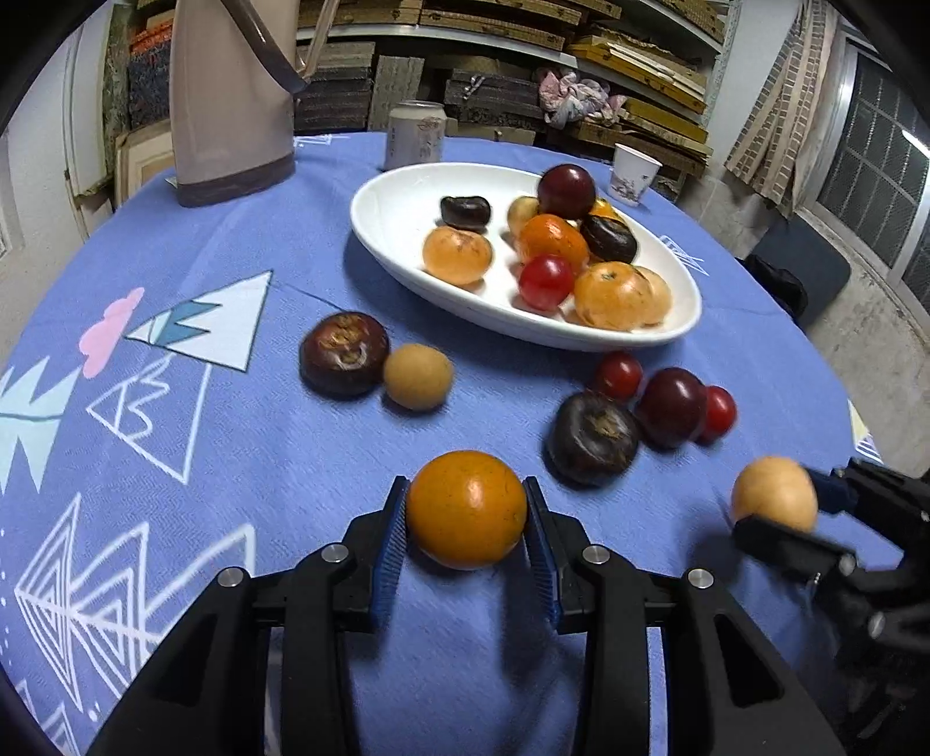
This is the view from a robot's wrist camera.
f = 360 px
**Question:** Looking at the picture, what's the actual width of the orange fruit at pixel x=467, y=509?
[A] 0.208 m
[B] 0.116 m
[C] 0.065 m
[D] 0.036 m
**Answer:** D

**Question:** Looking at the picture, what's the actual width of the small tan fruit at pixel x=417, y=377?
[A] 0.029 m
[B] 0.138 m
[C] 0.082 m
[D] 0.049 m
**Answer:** A

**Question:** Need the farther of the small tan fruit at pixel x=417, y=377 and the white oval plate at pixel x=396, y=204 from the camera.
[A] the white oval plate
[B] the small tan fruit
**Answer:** A

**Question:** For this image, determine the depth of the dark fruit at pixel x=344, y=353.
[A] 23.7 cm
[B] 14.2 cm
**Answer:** B

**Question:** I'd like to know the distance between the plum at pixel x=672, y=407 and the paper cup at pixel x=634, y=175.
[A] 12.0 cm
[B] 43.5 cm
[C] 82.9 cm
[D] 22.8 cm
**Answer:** B

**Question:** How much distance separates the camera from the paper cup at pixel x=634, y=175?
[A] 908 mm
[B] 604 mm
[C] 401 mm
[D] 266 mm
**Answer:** C

